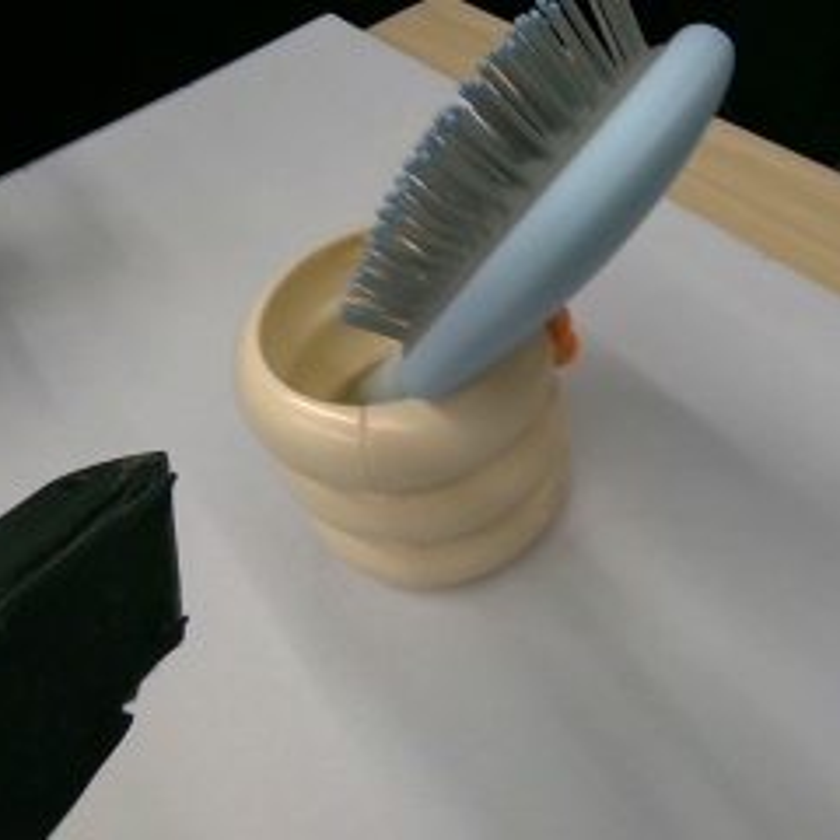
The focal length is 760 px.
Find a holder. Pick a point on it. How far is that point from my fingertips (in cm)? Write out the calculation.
Where the fingertips would meet: at (531, 464), depth: about 11.2 cm
Holder: at (407, 460), depth: about 21.2 cm
Forward = object depth - fingertip depth = 21.2 - 11.2 = 10.0 cm
Right of the fingertips: about -2.7 cm
Down from the fingertips: about 0.5 cm
Total distance = sqrt(forward^2 + right^2 + down^2) = sqrt(10.0^2 + (-2.7)^2 + 0.5^2) = 10.4 cm
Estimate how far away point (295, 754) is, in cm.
25.2
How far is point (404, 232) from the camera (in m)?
0.162
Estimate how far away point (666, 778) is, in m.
0.231
